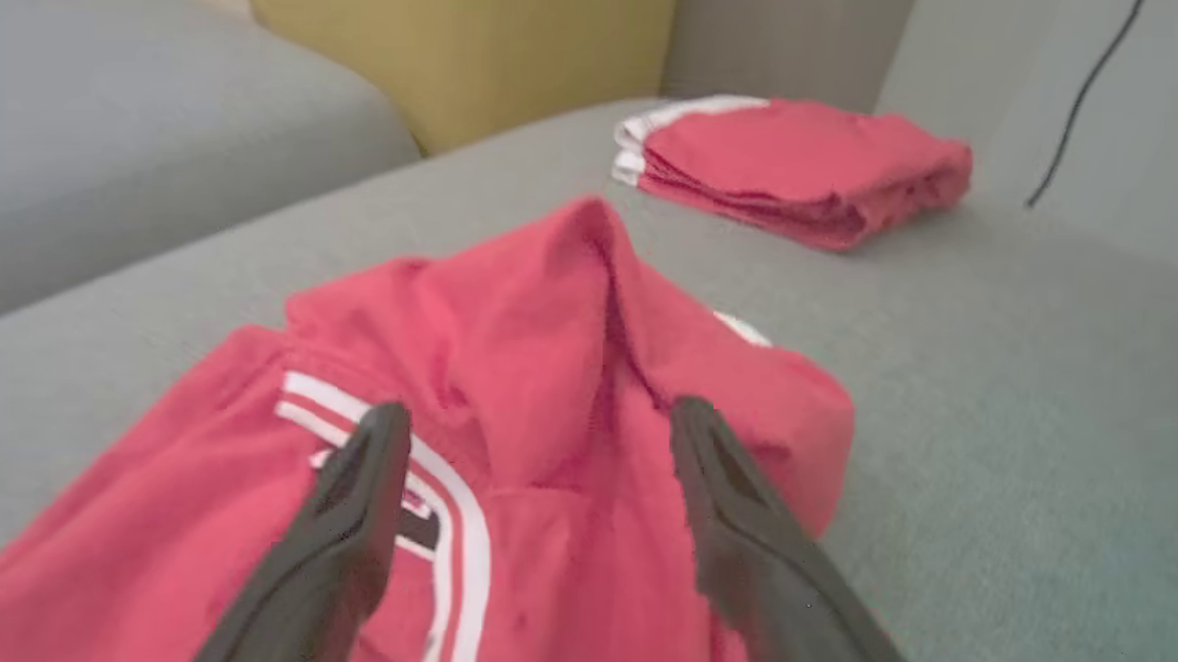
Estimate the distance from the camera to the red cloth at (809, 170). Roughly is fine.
Roughly 15 inches
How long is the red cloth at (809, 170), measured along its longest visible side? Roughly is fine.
Roughly 8 inches
